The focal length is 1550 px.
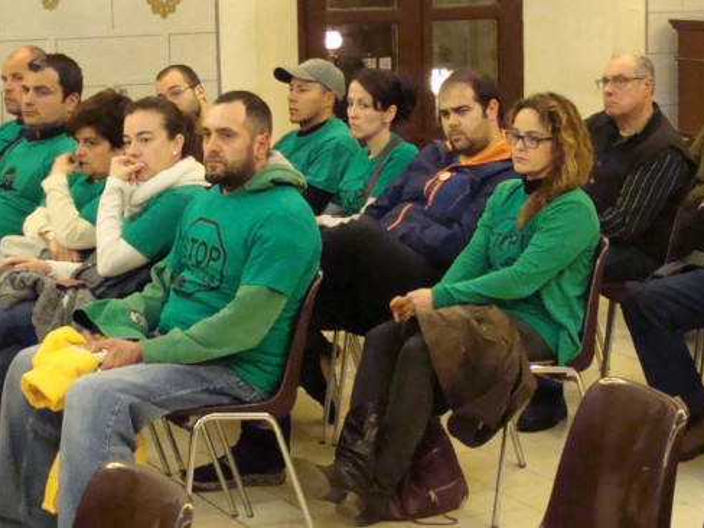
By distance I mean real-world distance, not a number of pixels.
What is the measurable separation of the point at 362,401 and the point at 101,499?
6.00 feet

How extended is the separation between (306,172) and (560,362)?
156 cm

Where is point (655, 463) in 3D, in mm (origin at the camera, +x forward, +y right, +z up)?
(2815, 554, -365)

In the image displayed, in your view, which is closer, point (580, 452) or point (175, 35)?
point (580, 452)

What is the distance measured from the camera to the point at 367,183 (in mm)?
5364

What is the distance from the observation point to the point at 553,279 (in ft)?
14.5

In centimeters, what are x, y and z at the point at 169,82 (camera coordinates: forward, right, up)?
(640, -75, 75)

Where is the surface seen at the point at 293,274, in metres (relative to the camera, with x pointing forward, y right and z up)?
(4.02, -0.15, -0.03)

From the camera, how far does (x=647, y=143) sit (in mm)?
5382

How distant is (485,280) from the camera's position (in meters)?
4.39

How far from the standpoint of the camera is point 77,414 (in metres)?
3.85

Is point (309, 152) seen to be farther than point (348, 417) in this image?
Yes

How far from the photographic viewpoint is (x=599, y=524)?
290 cm

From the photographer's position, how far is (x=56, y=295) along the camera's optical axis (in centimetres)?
452

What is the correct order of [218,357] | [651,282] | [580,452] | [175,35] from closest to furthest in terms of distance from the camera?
[580,452], [218,357], [651,282], [175,35]

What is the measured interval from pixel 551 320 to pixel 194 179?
3.67ft

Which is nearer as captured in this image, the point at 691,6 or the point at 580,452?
the point at 580,452

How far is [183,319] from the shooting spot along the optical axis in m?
4.18

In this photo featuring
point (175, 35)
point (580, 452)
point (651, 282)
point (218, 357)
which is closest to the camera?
point (580, 452)

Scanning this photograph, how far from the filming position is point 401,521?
438 centimetres

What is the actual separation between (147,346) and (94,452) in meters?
0.34

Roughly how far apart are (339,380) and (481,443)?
122cm

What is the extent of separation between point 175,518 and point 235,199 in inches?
75.3
